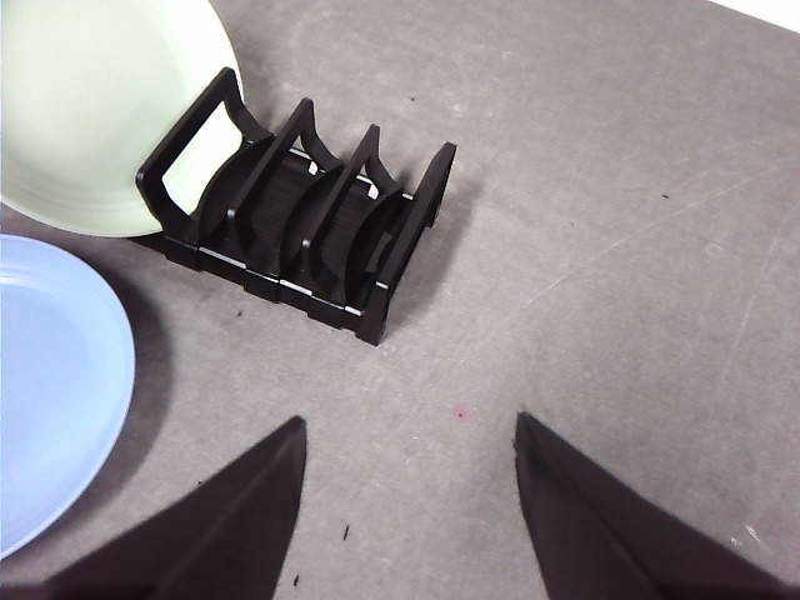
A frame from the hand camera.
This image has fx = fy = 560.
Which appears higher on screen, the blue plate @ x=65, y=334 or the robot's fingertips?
In the 2D image, the blue plate @ x=65, y=334 appears higher than the robot's fingertips.

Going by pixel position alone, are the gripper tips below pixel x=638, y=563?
No.

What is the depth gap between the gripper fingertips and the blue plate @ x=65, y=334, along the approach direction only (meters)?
In the pointing direction, the distance still to close between the jaws and the blue plate @ x=65, y=334 is 0.212 meters.

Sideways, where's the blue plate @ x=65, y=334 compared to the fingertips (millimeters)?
Relative to the jaws, the side-to-side position of the blue plate @ x=65, y=334 is 211 millimeters to the left.

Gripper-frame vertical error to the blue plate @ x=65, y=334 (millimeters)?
In the end effector's frame, the vertical correction needed to align with the blue plate @ x=65, y=334 is 74 millimeters down.

